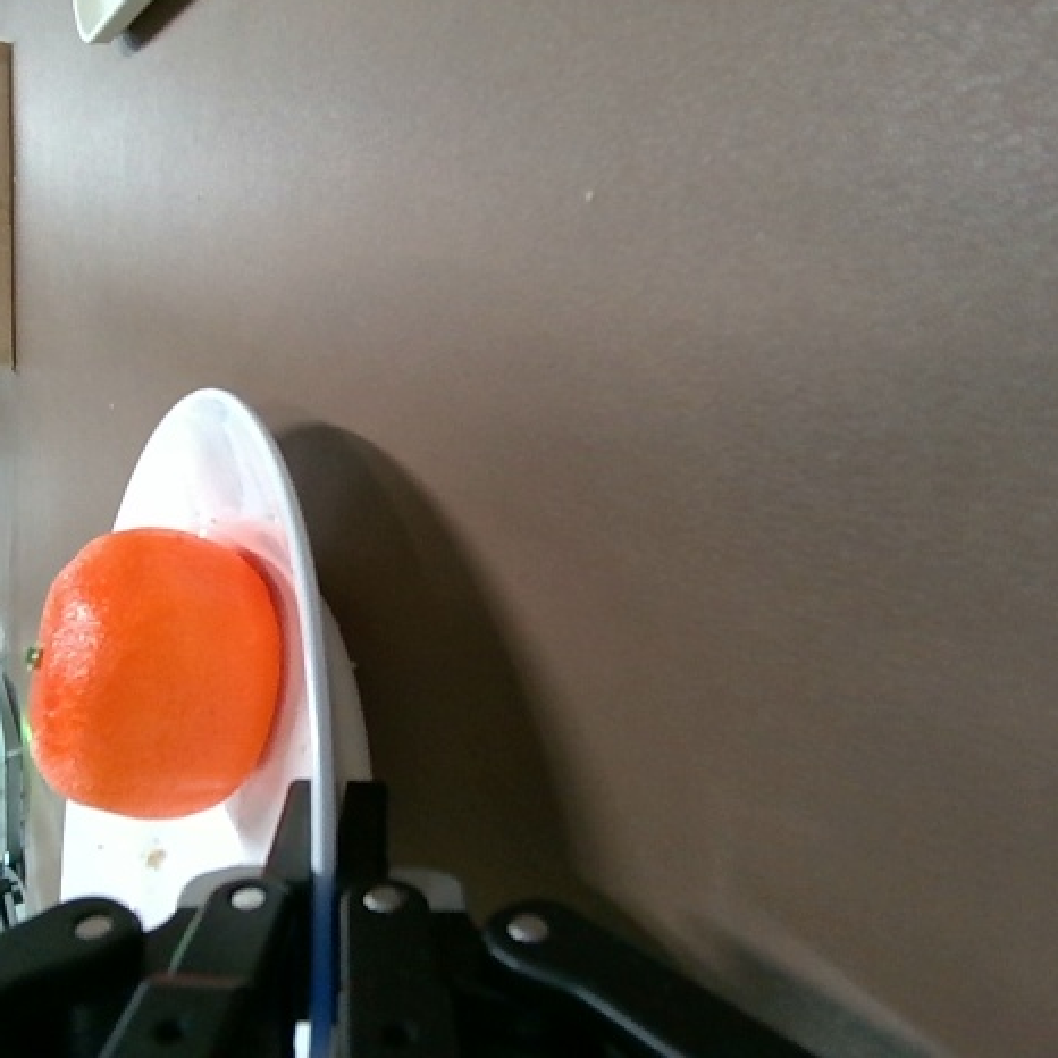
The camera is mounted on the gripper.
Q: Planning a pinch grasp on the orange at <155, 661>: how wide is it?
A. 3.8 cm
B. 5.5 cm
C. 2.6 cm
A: B
